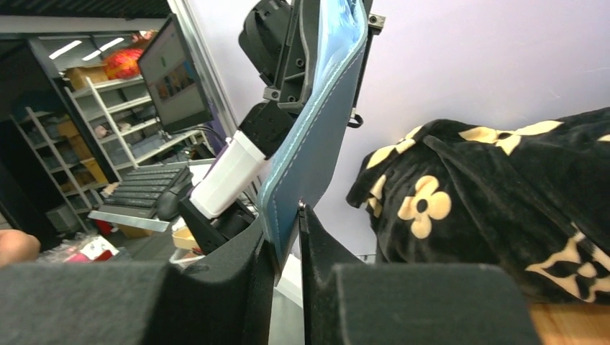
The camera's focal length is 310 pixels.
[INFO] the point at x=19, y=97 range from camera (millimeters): 3741
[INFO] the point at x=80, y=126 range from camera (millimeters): 3844
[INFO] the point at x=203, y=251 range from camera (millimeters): 522
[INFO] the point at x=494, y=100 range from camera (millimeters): 591
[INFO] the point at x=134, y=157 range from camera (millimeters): 3997
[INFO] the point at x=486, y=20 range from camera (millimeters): 543
